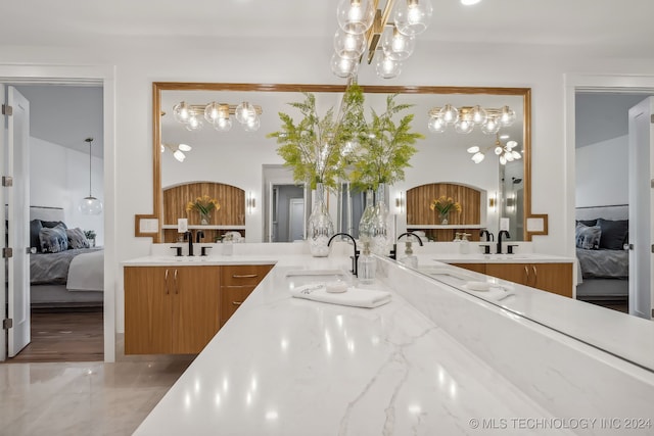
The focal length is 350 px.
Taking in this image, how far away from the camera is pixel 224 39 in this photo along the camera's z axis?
289 centimetres

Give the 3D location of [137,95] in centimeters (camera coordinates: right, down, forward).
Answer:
(-157, -102, 288)

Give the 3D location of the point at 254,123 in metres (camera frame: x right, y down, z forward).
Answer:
(-0.59, -0.78, 2.86)

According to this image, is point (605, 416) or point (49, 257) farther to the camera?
point (49, 257)

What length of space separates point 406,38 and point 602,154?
5.22ft

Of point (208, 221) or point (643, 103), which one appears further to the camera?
point (208, 221)

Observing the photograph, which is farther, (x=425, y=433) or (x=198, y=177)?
(x=198, y=177)

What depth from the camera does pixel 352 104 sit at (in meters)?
2.27

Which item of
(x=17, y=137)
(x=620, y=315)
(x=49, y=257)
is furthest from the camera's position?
(x=49, y=257)

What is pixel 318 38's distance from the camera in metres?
2.87

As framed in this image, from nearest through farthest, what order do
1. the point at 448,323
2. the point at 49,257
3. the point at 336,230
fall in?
the point at 448,323 → the point at 336,230 → the point at 49,257

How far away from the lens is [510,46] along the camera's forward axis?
105 inches

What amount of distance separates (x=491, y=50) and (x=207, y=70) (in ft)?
7.71

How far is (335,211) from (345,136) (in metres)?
0.56

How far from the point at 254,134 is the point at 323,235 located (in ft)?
3.27

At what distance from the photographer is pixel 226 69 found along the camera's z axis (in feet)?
9.57

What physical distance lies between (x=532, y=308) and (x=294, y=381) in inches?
16.9

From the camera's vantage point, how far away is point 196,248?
9.52 ft

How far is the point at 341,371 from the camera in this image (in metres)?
0.60

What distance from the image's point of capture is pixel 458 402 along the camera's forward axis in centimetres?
50

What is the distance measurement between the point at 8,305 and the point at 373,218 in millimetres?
3302

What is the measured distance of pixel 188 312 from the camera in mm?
2549

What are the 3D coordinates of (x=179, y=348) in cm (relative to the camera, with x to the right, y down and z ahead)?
(-107, 95, 252)
